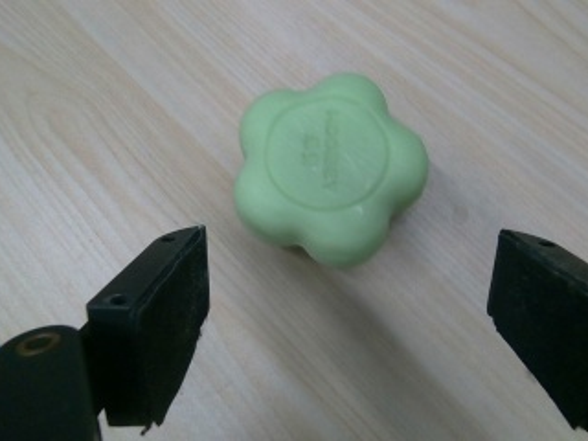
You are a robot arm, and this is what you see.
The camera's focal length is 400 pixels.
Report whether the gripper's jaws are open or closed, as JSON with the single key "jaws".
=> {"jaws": "open"}
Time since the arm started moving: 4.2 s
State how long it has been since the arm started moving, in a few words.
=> 4.2 seconds
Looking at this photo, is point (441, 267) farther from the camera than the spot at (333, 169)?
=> Yes.
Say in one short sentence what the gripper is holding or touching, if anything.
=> The gripper isn't holding or touching anything.
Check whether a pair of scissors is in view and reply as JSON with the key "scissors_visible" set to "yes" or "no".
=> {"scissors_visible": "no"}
